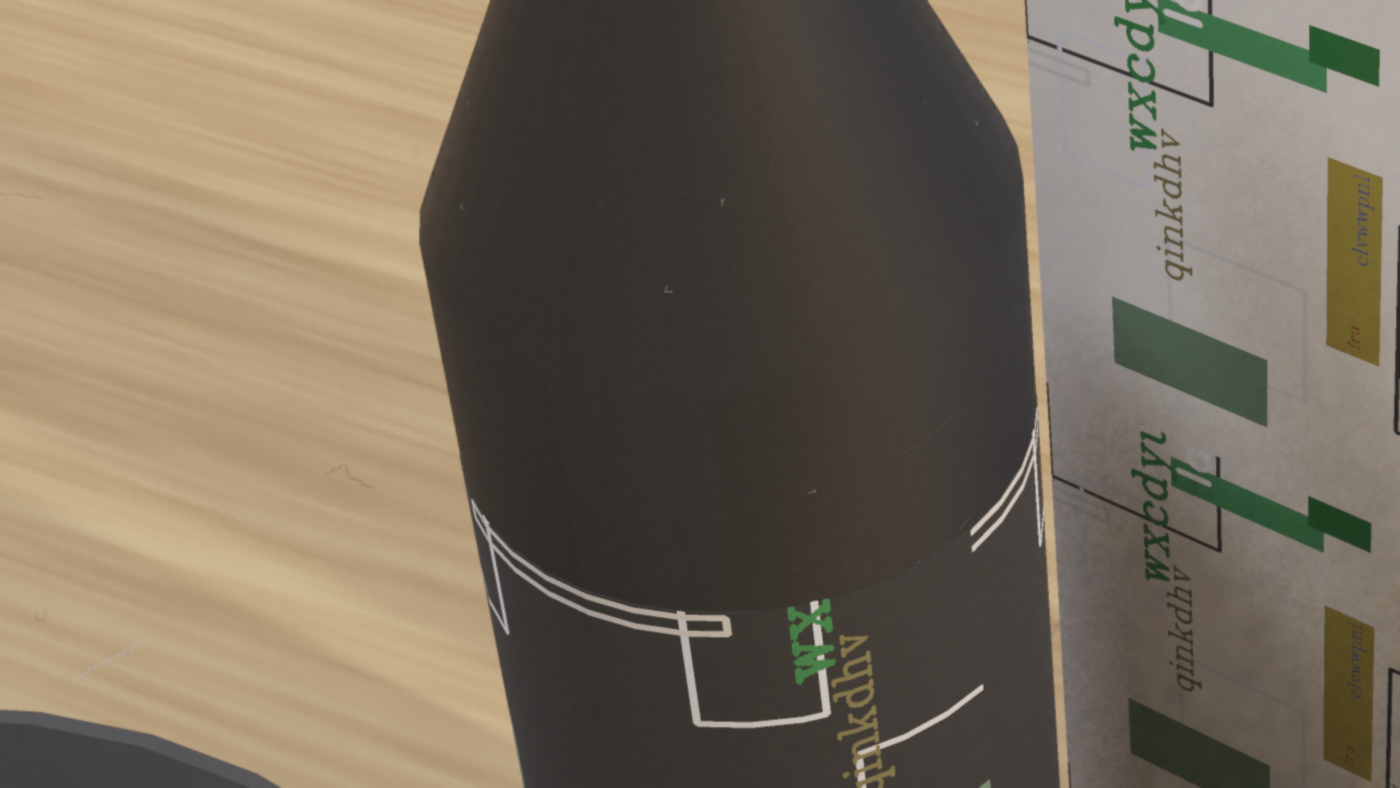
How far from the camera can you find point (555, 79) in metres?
0.434

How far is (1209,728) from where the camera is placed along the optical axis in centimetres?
55.9

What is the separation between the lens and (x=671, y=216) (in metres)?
0.433

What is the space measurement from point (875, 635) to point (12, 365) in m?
0.331

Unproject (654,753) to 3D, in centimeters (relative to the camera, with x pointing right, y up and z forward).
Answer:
(-0.6, -4.6, 48.2)

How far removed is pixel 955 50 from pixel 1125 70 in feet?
0.131

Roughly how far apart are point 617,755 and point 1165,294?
0.099 m

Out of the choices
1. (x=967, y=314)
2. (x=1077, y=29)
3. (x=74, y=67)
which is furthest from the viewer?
(x=74, y=67)

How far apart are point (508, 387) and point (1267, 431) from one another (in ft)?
0.385

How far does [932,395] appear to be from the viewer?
45.1 cm

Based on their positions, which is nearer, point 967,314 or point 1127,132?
point 967,314

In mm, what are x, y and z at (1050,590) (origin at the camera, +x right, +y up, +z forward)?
(63, -36, 675)

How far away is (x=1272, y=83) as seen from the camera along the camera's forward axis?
0.473 metres

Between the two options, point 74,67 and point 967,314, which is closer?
point 967,314

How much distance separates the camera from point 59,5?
0.855 meters

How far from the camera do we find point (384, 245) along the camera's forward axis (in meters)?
0.773

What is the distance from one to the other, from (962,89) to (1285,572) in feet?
0.356

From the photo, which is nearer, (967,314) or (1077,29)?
(967,314)

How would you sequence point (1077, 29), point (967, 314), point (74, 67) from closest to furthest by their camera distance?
point (967, 314) → point (1077, 29) → point (74, 67)

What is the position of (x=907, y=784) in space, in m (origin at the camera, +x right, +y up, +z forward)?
(0.027, -0.051, 0.488)

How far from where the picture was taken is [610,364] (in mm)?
441

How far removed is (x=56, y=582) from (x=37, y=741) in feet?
0.317

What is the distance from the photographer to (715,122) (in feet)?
1.409
